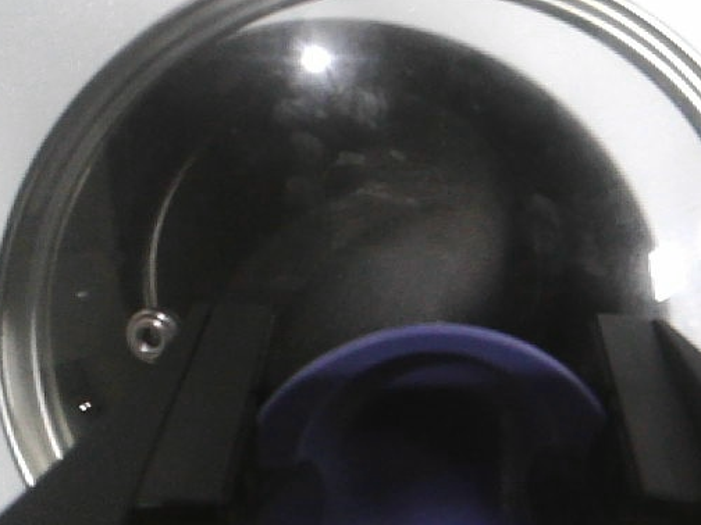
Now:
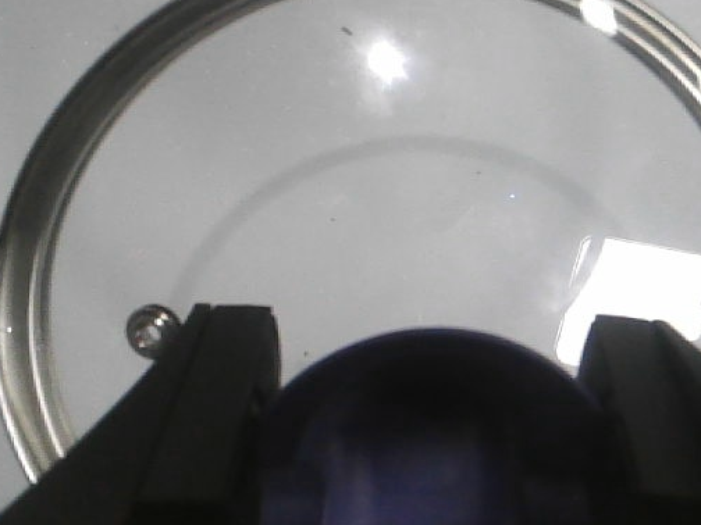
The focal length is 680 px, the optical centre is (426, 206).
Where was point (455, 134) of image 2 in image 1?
out of view
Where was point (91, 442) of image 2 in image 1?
on the gripper
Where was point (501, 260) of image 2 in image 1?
out of view
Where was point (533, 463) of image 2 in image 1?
on the gripper
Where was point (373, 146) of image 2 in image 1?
out of view
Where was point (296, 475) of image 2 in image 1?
on the gripper
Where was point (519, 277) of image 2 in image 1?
out of view
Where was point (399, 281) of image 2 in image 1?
out of view
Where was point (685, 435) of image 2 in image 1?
on the gripper
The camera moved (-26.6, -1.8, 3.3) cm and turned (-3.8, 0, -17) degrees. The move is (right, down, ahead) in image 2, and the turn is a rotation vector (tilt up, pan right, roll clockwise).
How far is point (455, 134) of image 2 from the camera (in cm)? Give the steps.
Same point in image 1: out of view, so can't triangulate
Depth by eye: about 21.4 cm
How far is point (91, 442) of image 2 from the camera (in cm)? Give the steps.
Same point in image 1: it moves with the camera, so can't triangulate
Depth by eye: about 7.7 cm
